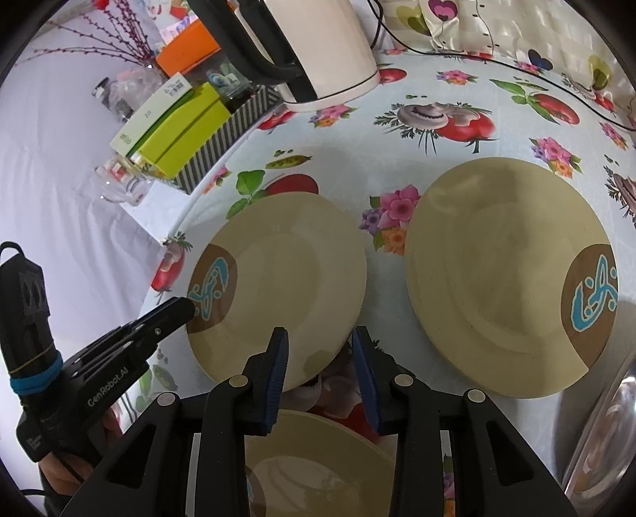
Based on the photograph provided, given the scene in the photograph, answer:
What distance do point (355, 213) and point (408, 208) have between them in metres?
0.04

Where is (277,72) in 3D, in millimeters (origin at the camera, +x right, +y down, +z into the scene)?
(-41, -203, 188)

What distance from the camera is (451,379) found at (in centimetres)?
10.6

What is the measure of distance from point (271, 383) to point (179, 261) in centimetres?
22.5

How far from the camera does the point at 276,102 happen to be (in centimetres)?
33.8

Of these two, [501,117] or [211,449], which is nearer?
[211,449]

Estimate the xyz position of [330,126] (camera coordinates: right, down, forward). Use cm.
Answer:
(1.5, -15.7, 23.3)

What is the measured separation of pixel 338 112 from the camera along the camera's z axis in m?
0.24

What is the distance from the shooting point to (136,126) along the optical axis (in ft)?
0.77

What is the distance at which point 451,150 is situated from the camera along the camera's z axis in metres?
0.16

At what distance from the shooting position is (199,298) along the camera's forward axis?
0.18m

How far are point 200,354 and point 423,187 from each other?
0.20 metres

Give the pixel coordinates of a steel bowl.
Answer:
(604,434)

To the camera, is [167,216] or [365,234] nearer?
[365,234]

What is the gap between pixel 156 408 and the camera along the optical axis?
5.6cm

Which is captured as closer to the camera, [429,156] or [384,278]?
[384,278]

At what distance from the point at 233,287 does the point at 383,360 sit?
0.429 feet

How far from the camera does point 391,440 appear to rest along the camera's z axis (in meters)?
0.10
